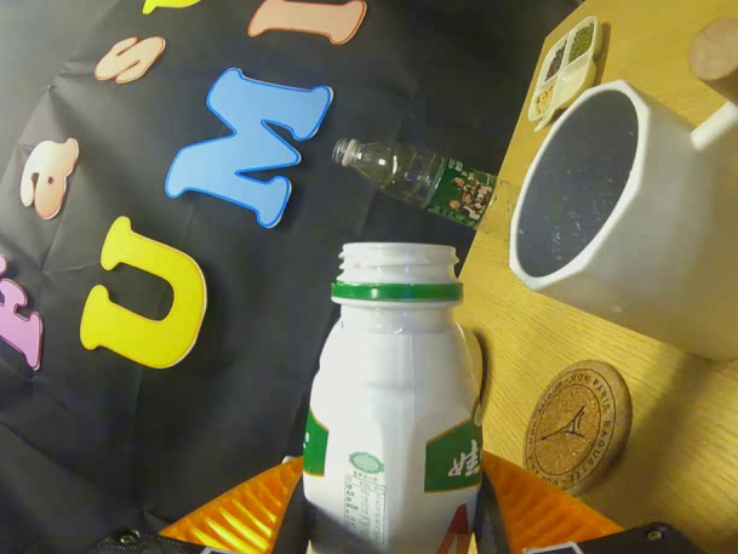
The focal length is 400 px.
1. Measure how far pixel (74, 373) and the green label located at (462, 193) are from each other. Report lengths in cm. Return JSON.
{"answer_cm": 101}
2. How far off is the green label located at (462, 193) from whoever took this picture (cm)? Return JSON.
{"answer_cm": 32}
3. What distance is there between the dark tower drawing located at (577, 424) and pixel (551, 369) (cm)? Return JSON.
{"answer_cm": 7}
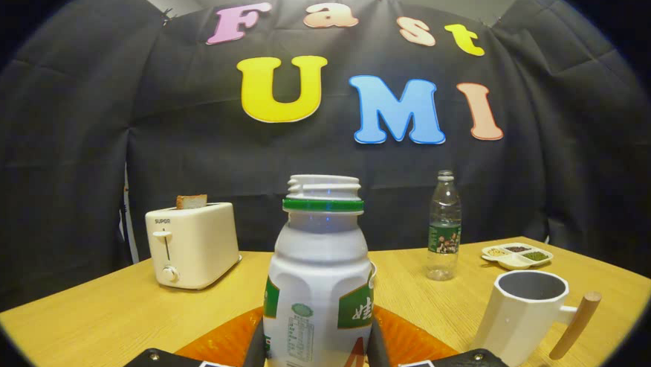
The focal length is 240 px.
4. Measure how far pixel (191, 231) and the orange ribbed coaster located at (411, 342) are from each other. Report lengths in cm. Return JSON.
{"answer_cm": 35}
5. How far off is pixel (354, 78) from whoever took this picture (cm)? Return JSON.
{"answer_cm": 84}
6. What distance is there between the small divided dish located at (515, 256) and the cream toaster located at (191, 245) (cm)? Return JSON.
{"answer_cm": 63}
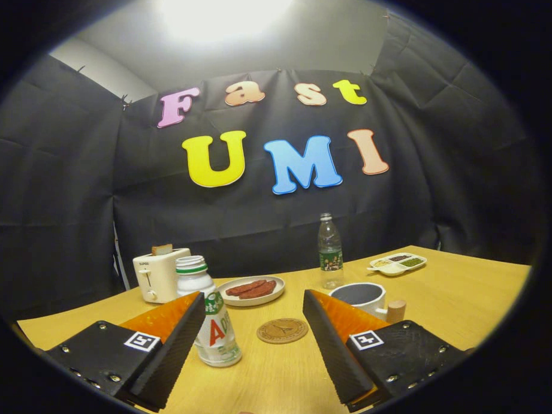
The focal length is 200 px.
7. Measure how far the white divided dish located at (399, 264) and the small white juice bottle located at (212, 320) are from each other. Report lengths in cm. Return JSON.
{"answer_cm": 51}
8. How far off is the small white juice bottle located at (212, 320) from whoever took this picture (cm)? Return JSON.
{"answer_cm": 17}
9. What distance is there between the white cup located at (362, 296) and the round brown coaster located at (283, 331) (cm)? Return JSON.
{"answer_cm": 14}
